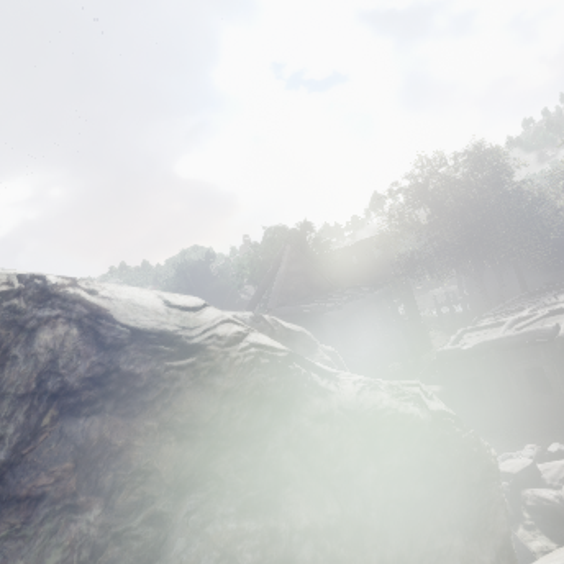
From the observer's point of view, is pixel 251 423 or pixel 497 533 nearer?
pixel 251 423

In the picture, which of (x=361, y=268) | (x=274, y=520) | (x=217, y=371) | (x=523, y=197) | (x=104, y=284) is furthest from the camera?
(x=361, y=268)

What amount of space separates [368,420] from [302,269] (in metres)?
27.2

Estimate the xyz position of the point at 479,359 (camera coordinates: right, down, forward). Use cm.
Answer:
(671, 266, 1692)

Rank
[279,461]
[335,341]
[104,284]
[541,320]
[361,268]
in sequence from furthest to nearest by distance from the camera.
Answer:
[361,268] > [335,341] > [541,320] > [104,284] > [279,461]

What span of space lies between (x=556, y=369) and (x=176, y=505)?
54.2 feet

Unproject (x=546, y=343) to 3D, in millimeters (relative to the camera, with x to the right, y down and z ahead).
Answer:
(8184, 1922, 15185)

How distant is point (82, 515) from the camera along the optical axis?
3.64 ft

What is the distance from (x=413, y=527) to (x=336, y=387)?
18.1 inches

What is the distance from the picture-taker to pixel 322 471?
4.21 ft

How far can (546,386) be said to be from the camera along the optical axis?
17486 mm

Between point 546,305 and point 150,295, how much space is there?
20.2 meters

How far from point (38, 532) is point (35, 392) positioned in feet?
0.91

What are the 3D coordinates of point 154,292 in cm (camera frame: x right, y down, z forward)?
(-34, 3, 152)

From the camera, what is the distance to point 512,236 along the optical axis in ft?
103

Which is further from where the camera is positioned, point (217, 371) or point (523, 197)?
point (523, 197)

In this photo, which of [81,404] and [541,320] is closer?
[81,404]

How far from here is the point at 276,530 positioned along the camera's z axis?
1.03 meters

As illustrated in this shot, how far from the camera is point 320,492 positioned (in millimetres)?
1216

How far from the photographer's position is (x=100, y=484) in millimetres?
1146

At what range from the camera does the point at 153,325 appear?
1.40 m

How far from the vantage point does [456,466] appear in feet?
5.47

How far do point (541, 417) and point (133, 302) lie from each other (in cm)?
1713
